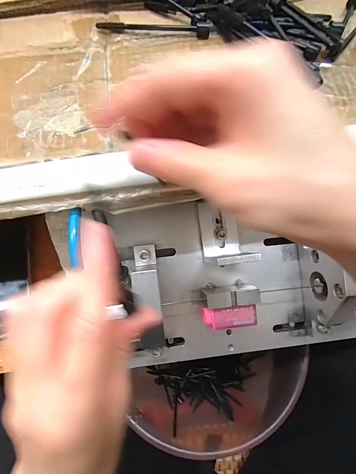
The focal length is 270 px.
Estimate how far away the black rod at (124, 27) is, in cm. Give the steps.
Edge pixels: (97, 29), (210, 32)
Physical size ≈ 9.9 cm
Apparent size = √((210 - 97)² + (32 - 29)²) = 113 px
Depth = focal length × physical size / apparent size = 270 × 9.9 / 113 = 23.7 cm
